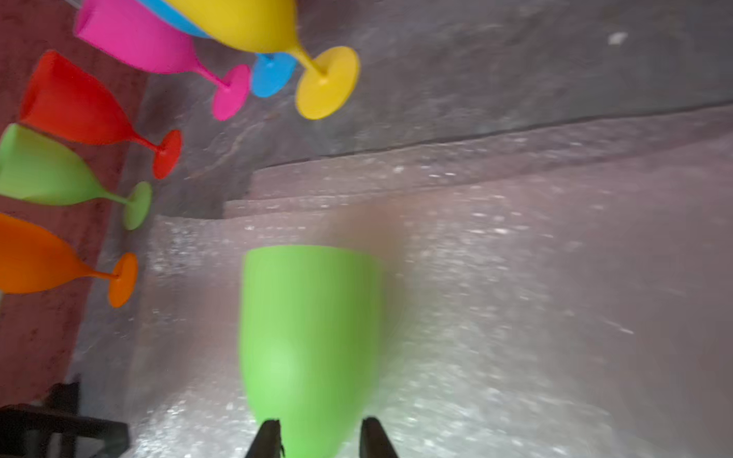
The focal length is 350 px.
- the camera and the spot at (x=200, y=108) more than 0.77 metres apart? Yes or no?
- No.
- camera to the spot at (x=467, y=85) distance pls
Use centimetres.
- Roughly 28.0 centimetres.
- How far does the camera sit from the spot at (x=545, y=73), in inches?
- Roughly 10.0 inches.
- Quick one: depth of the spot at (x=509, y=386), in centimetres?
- Roughly 18.6 centimetres.
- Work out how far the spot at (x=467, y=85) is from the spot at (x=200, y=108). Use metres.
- Roughly 0.374 metres.
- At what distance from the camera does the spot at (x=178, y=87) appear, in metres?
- Roughly 0.532 metres.
